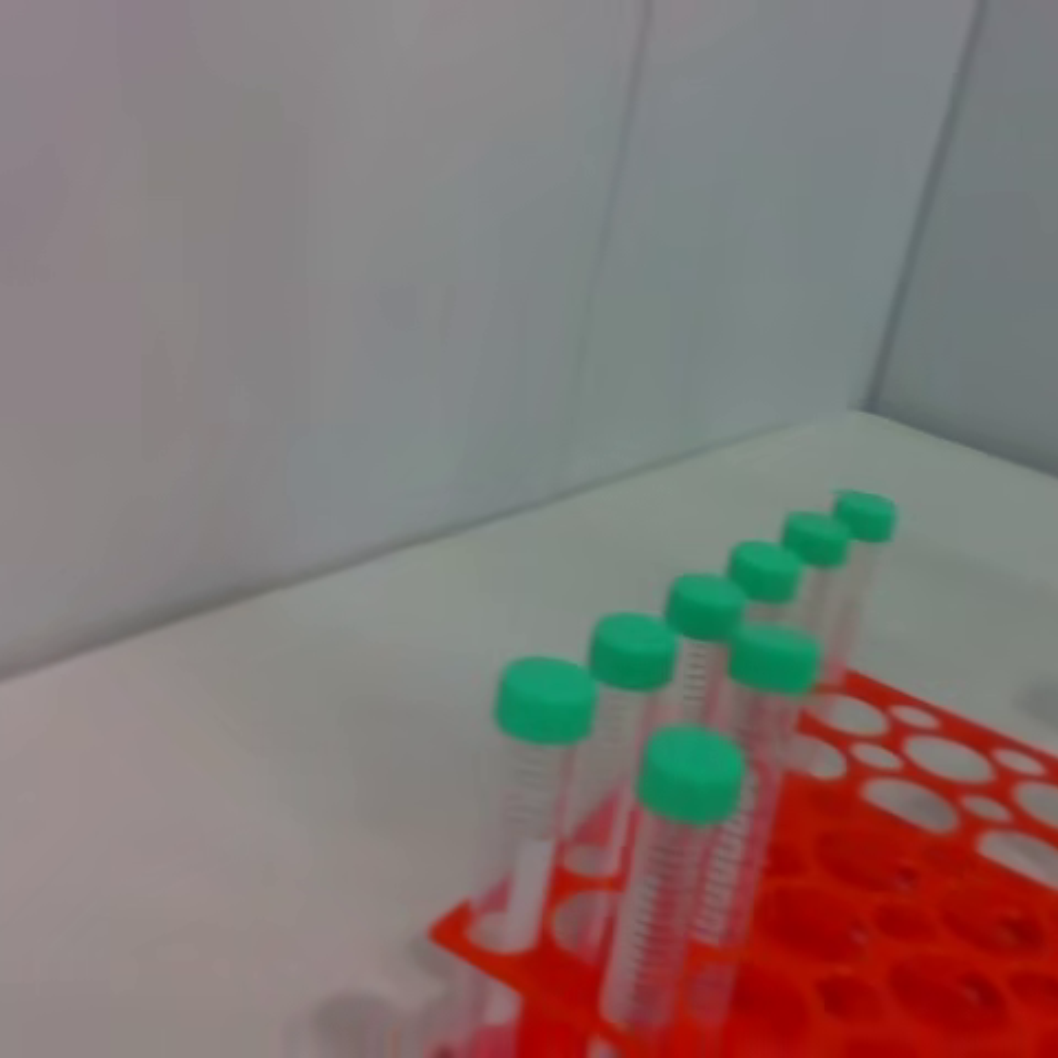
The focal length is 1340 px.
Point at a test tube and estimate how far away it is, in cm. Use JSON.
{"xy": [702, 605], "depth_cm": 33.9}
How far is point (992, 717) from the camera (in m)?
0.58
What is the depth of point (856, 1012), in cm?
31.7
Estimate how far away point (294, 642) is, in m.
0.51
